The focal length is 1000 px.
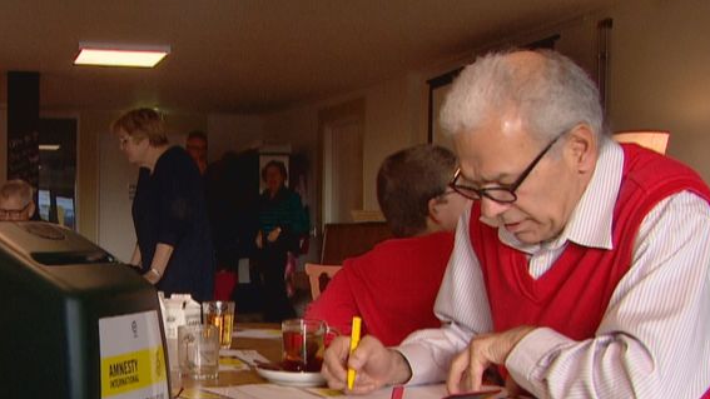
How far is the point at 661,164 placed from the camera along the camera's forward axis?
6.54ft

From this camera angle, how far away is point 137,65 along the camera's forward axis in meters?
10.4

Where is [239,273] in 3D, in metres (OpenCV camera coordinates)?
(-1.59, 1.02, 13.70)

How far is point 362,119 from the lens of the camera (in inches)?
473

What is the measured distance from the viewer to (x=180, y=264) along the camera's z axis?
5182 mm

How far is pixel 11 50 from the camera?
9533 mm

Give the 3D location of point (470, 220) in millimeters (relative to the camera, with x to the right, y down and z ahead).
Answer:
(266, 51, 2393)

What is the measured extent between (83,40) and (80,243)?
878cm

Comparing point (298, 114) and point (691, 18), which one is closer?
point (691, 18)

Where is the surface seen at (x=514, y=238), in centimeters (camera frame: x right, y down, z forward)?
(33, 8, 217)

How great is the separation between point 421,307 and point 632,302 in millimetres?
1238

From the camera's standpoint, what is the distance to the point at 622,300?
5.86 feet

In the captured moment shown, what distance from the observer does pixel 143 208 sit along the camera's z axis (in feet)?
17.3

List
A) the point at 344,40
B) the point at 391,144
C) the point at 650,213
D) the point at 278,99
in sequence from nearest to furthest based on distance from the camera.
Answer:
the point at 650,213 < the point at 344,40 < the point at 391,144 < the point at 278,99

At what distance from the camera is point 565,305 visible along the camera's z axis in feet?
6.73

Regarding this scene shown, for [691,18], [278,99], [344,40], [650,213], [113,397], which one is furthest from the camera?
[278,99]

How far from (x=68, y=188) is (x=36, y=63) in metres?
4.09

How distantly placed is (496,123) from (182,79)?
10003 mm

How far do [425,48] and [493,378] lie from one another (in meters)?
7.76

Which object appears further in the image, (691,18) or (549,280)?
(691,18)

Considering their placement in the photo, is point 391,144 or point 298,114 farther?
point 298,114

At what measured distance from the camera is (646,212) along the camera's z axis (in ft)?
6.17

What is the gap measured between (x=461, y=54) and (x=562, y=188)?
8.13 meters
